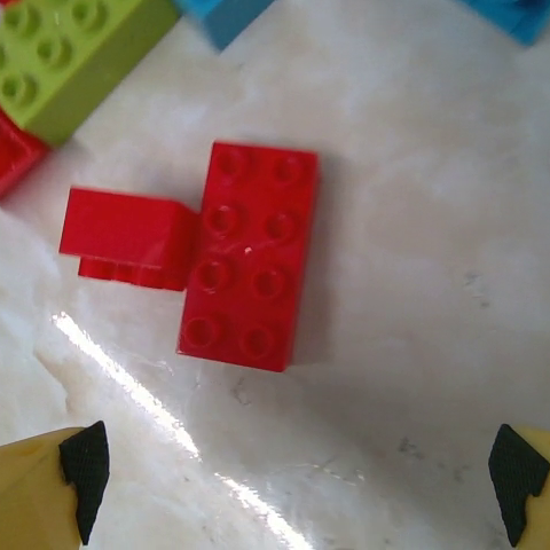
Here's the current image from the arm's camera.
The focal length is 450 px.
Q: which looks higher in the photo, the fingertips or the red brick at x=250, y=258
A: The red brick at x=250, y=258
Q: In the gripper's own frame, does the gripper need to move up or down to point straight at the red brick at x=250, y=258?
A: up
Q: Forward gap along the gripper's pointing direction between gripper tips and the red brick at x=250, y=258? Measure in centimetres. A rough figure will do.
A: 5
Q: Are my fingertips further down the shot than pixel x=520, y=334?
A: Yes
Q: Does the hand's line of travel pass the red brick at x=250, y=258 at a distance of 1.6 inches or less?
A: Yes
